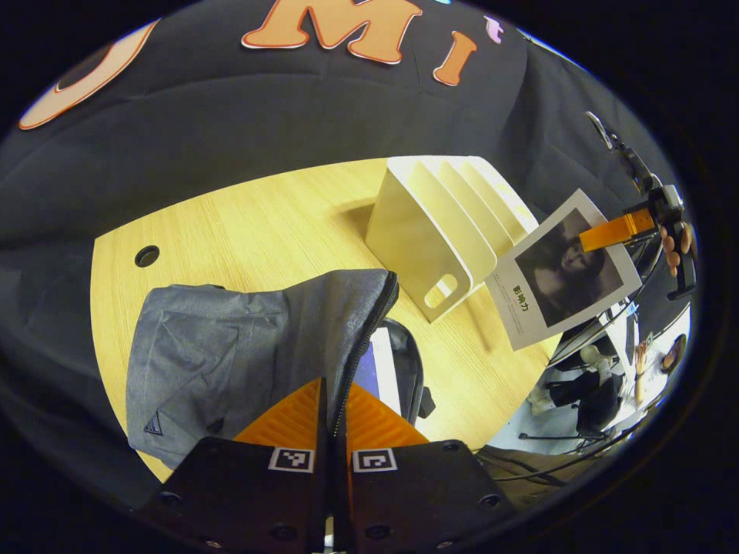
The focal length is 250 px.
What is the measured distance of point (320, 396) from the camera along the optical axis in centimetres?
11.1

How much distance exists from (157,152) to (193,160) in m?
0.087

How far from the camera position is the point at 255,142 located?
0.411 meters

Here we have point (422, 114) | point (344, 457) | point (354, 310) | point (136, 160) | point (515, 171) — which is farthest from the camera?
point (515, 171)

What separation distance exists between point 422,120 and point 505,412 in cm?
88.6

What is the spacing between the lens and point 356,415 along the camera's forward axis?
0.098 metres

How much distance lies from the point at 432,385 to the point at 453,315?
0.517ft

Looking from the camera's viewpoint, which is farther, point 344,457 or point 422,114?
point 422,114

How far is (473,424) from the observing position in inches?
12.61

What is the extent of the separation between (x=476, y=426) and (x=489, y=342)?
0.185 m

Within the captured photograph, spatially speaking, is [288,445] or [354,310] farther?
[354,310]

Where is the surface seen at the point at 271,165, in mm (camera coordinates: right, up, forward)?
(-225, 310, 505)

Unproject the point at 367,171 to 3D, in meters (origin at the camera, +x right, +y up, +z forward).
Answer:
(0.005, 0.349, 0.663)

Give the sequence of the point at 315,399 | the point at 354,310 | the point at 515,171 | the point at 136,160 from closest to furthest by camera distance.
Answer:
the point at 315,399 < the point at 354,310 < the point at 136,160 < the point at 515,171

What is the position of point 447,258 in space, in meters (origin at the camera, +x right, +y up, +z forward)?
(0.110, 0.030, 0.330)

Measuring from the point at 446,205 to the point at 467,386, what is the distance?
349 millimetres

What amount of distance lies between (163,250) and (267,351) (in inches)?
12.30

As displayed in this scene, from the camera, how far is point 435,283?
37.1cm

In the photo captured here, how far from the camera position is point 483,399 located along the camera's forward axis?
1.161 ft

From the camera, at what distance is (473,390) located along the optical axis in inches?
14.16

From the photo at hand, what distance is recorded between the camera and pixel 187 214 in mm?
402

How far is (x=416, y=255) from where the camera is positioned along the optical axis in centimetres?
37.9
